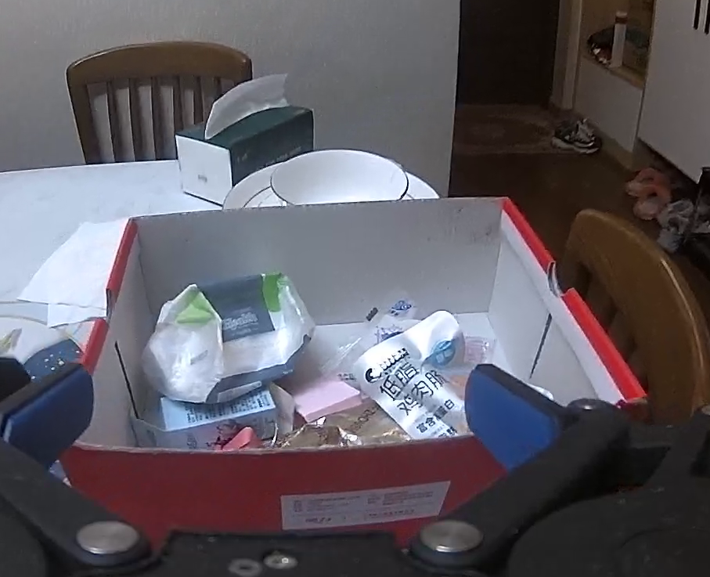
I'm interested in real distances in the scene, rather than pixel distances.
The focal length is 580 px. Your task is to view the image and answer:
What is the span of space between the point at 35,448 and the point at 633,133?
9.239 ft

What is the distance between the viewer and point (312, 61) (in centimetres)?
128.1

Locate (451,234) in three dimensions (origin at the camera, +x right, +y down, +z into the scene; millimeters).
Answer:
(73, -40, 433)

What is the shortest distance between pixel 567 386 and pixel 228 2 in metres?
1.157

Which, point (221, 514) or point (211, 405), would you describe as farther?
point (211, 405)

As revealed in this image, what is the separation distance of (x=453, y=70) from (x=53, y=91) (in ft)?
3.218

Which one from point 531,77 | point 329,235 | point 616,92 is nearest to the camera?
point 329,235

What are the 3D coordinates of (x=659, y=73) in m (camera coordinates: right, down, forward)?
(1.334, -0.873, 2.135)

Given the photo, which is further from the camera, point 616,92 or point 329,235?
point 616,92

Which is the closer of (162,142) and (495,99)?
(162,142)

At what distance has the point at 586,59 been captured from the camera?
2.720m

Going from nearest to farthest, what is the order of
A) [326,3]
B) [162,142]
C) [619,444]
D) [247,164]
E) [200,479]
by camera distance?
[619,444] → [200,479] → [247,164] → [326,3] → [162,142]

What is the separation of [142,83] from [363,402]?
1.143 m

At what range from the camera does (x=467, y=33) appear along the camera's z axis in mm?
2783

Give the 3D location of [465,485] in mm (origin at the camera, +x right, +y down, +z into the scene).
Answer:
(55, 95, 267)

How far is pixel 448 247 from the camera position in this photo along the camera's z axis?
43.9 centimetres

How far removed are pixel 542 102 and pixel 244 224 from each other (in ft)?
10.140

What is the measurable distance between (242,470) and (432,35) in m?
1.266

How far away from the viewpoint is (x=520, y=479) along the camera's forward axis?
7.2cm

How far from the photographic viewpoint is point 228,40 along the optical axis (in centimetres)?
121.8

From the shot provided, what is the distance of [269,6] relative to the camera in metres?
1.188

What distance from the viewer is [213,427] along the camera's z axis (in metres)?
0.342

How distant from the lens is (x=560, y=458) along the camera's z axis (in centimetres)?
7.7
